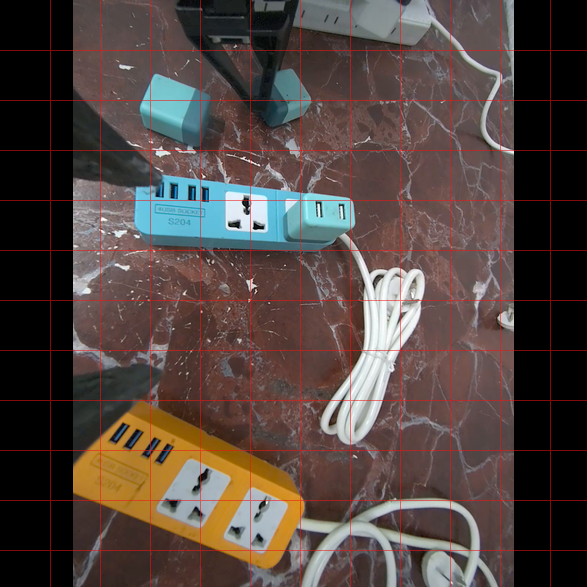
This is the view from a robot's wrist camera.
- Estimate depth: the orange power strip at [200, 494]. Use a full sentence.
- By my estimate, the orange power strip at [200, 494] is 18.6 cm from the camera.
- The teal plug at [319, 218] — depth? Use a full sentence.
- The camera is separated from the teal plug at [319, 218] by 17.9 cm.
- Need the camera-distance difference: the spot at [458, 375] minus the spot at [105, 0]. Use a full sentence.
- The spot at [458, 375] is more remote from the camera than the spot at [105, 0] by 11.3 cm.
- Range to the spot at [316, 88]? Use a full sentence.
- In this image, the depth of the spot at [316, 88] is roughly 27.5 cm.
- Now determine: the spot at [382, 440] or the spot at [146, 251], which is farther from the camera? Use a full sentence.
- Of the spot at [382, 440] and the spot at [146, 251], the more remote from the camera is the spot at [382, 440].
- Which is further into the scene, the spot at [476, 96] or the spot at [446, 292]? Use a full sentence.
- Of the pair the spot at [476, 96] and the spot at [446, 292], the one farther out is the spot at [476, 96].
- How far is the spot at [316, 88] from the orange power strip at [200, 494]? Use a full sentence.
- A string stretched from the spot at [316, 88] to the orange power strip at [200, 494] would measure 40.5 cm.
